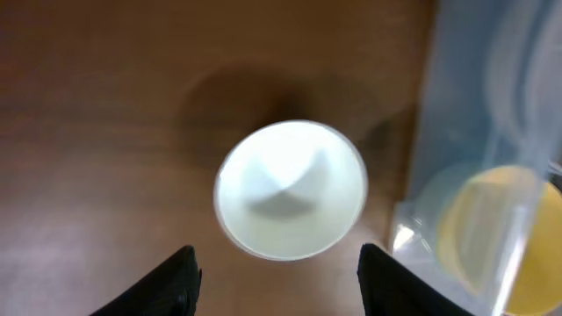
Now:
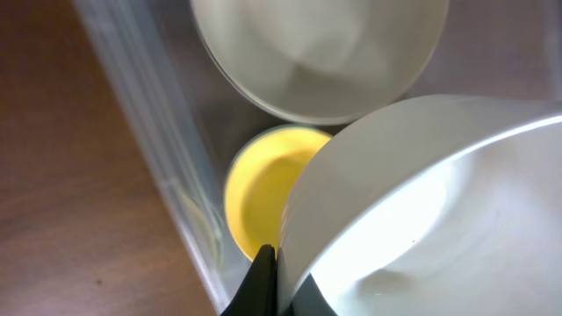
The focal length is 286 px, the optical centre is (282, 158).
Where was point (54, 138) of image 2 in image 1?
[292, 90]
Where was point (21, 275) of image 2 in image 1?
[208, 203]
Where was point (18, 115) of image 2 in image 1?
[274, 57]
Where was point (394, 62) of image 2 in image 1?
out of view
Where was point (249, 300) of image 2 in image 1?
on the gripper
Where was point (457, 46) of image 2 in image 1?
out of view
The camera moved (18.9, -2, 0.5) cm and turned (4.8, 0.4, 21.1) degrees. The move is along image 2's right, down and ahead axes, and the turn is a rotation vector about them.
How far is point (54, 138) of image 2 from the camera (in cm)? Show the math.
Match in image 1: (292, 90)
Lens distortion: small
With the camera's turn undone = (292, 90) rotated by (-4.8, -0.4, -21.1) degrees = (269, 116)
Parallax in x = 269 - 54 = 215 px
Pixels from centre = 269 - 282 = -13 px
Depth = (focal length * move right - pixels from centre * move ahead) / parallax = (286 * 18.9 - (-13) * 0.5) / 215 = (5405.4 - (-6.5)) / 215 = 5411.9 / 215 = 25.2 cm
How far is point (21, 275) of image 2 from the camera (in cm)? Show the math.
Match in image 1: (208, 203)
Lens distortion: small
With the camera's turn undone = (208, 203) rotated by (-4.8, -0.4, -21.1) degrees = (230, 252)
Parallax in x = 230 - 21 = 209 px
Pixels from centre = 230 - 282 = -52 px
Depth = (focal length * move right - pixels from centre * move ahead) / parallax = (286 * 18.9 - (-52) * 0.5) / 209 = (5405.4 - (-26)) / 209 = 5431.4 / 209 = 26.0 cm
